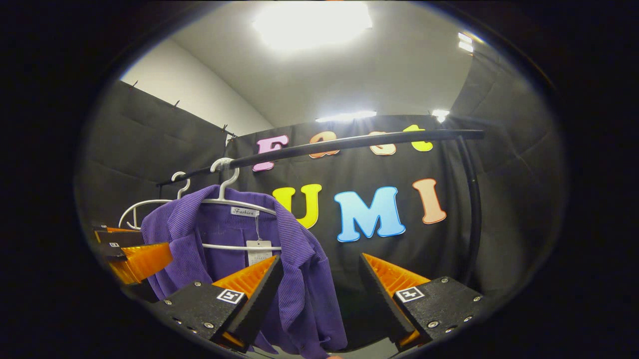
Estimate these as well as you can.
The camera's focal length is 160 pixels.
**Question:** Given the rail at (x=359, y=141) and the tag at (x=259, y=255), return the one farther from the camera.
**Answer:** The tag.

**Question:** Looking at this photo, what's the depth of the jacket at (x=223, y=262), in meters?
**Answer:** 0.231 m.

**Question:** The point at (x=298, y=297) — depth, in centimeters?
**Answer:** 22.3 cm.

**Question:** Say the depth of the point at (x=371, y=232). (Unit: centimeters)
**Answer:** 74.3 cm.

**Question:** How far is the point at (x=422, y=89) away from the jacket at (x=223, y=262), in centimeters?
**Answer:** 325.3 cm.

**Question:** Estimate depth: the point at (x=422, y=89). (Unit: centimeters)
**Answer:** 187.6 cm.

